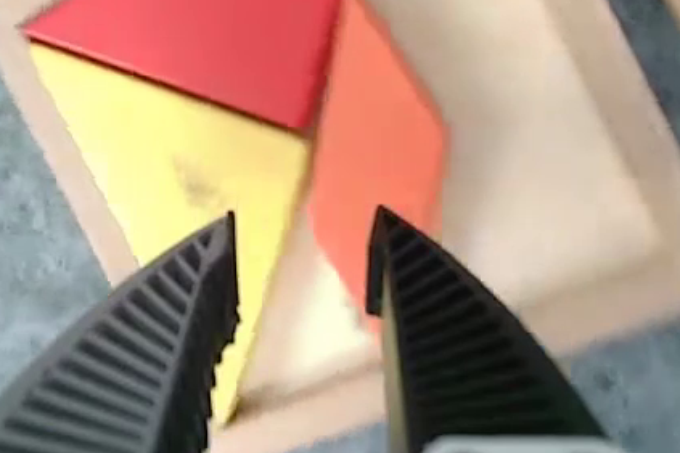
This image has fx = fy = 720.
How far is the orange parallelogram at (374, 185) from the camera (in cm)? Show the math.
True size ≈ 5.3 cm
Endpoints: (355, 302), (397, 51)
Size in the image = √((397 − 355)² + (302 − 51)²) = 254 px
Distance = focal length × true size ÷ size in the image = 720 × 5.3 ÷ 254 = 15.0 cm
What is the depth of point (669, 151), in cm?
14.0
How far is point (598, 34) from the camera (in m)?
0.137
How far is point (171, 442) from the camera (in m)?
0.085
